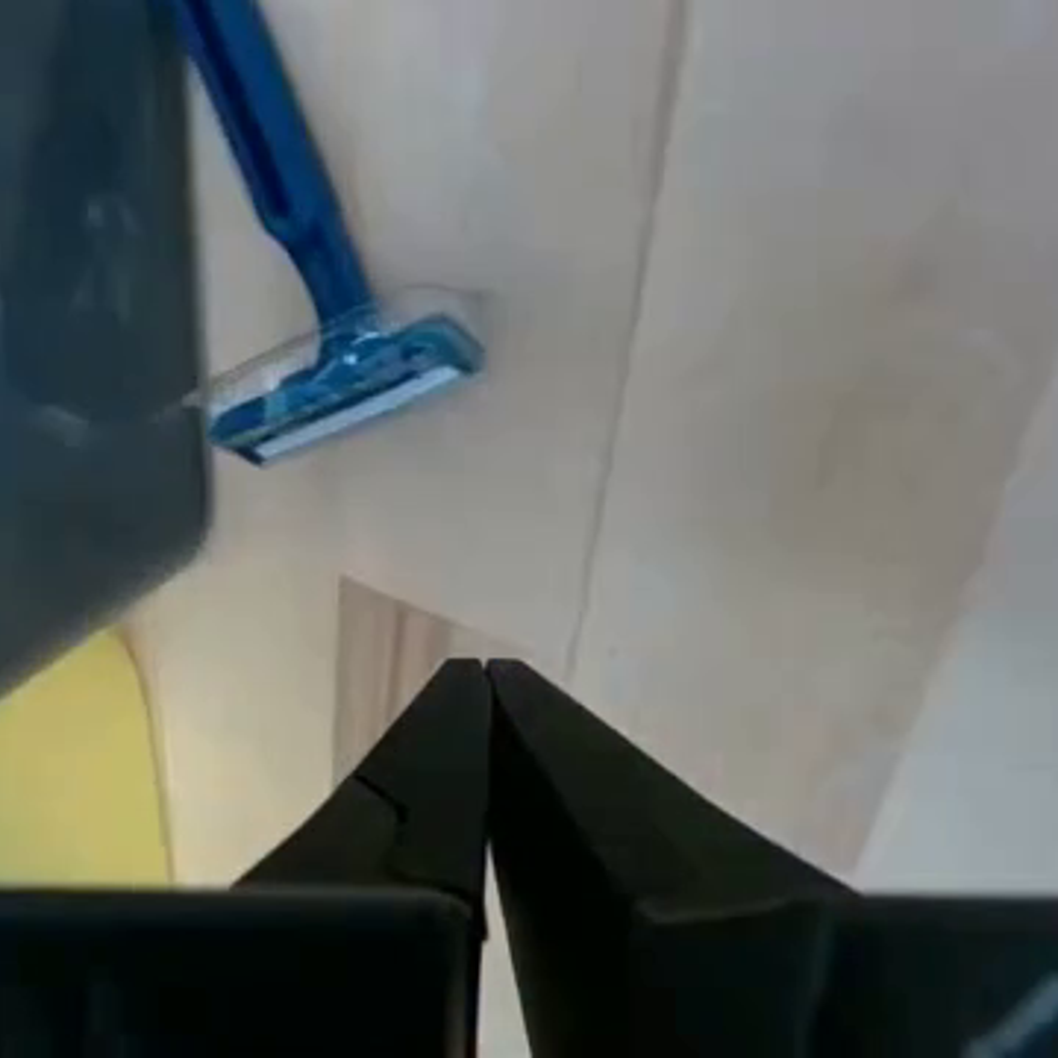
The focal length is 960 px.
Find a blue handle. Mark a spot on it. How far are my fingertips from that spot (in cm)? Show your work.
Where the fingertips would meet: pixel (488, 696), depth ~ 10.9 cm
Blue handle: pixel (286, 186), depth ~ 14.0 cm
Ahead = object depth - fingertip depth = 14.0 - 10.9 = 3.1 cm
Right of the fingertips ~ -2.7 cm
Down from the fingertips ~ -7.0 cm
Total distance = sqrt(ahead**2 + right**2 + down**2) = sqrt(3.1**2 + (-2.7)**2 + (-7.0)**2) = 8.1 cm
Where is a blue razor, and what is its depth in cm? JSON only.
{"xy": [389, 351], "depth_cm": 13.8}
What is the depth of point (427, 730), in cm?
8.4
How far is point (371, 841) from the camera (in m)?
0.07
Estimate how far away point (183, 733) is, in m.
0.21
